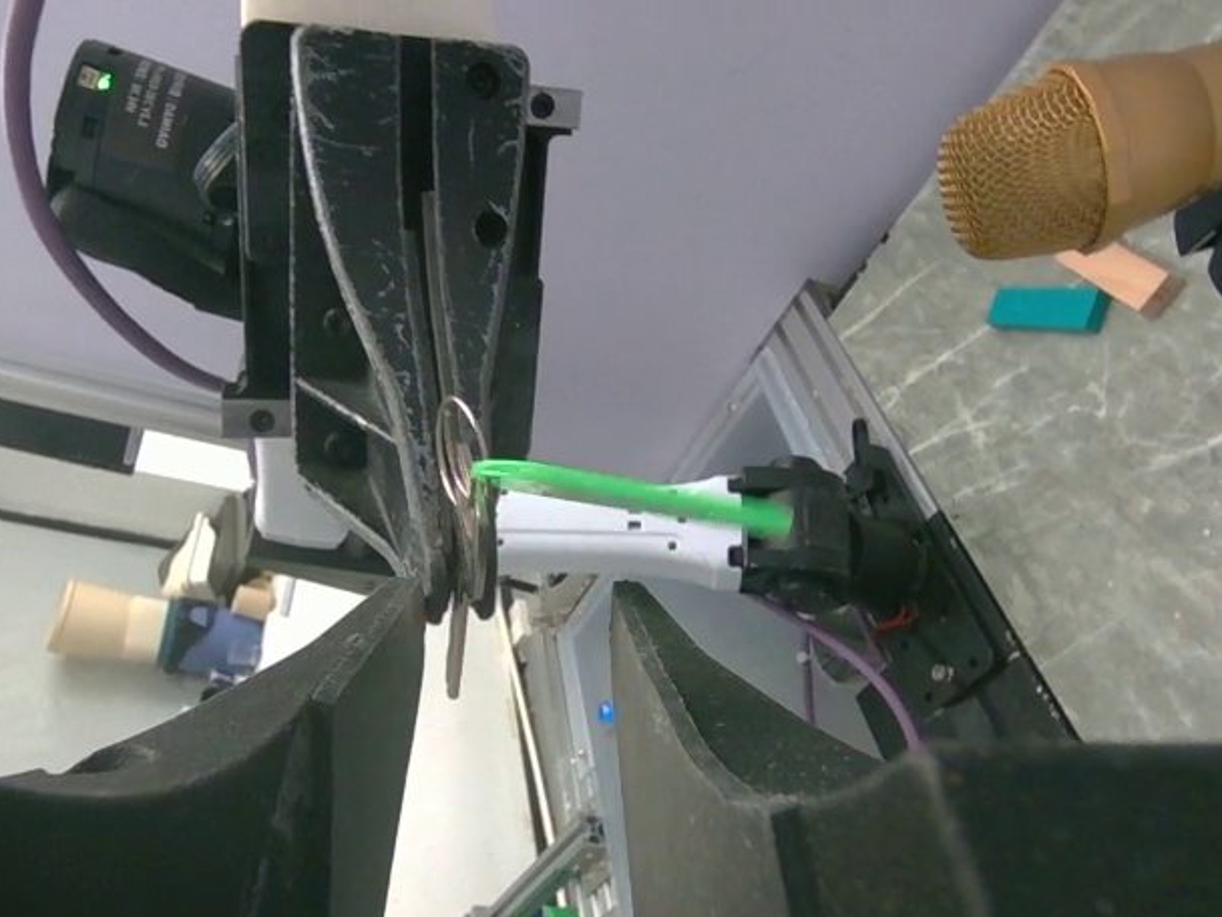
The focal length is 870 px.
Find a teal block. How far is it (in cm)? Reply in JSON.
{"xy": [1032, 310], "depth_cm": 55.4}
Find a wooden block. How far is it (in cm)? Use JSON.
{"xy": [1138, 292], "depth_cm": 48.7}
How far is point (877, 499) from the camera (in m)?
0.643
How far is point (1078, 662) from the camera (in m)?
0.486
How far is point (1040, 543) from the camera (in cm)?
52.4
